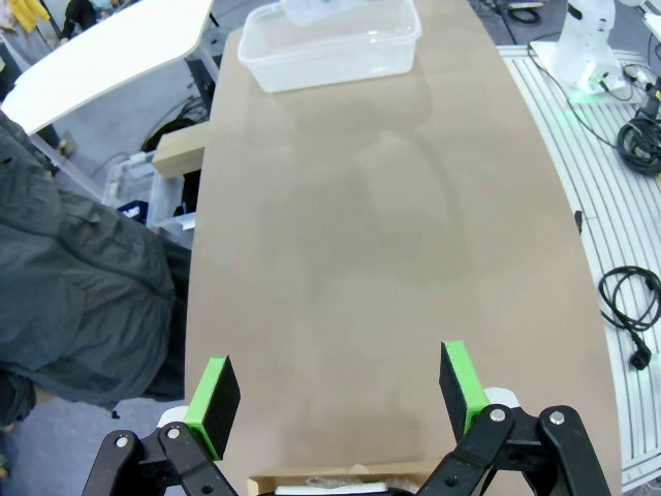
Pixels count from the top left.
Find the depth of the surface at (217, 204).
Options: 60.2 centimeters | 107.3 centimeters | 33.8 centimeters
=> 60.2 centimeters
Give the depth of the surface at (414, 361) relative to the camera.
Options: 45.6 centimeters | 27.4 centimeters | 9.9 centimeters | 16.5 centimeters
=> 45.6 centimeters
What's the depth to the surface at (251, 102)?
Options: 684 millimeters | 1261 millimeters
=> 684 millimeters
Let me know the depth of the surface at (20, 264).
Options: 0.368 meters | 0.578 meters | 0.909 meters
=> 0.368 meters
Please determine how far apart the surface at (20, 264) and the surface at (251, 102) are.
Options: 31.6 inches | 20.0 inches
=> 20.0 inches
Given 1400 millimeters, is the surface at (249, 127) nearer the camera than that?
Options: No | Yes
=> Yes
